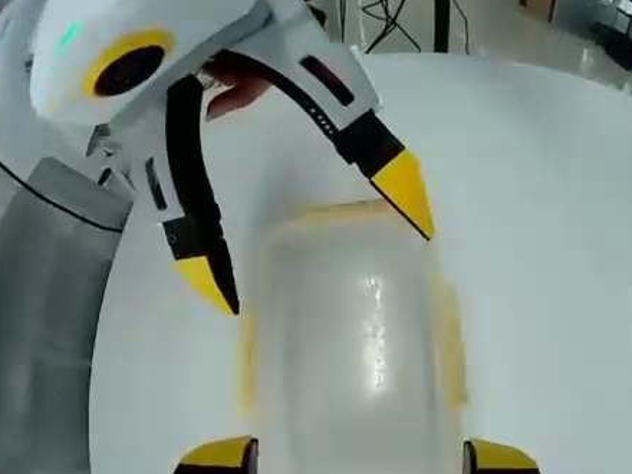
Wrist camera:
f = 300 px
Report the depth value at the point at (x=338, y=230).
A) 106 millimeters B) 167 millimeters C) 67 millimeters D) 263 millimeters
D)

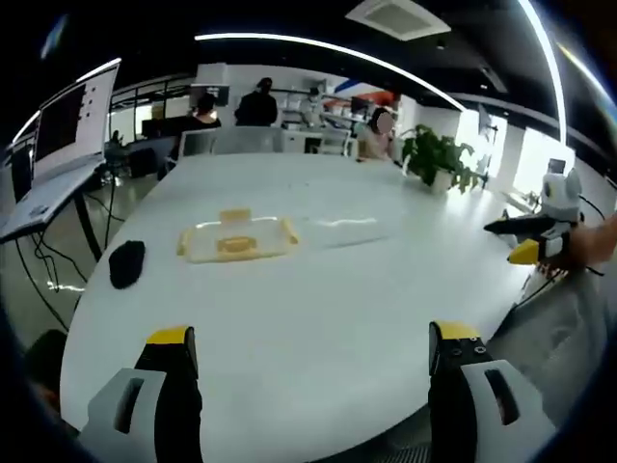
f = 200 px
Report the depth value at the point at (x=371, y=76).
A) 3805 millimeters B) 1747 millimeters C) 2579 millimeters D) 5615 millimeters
A)

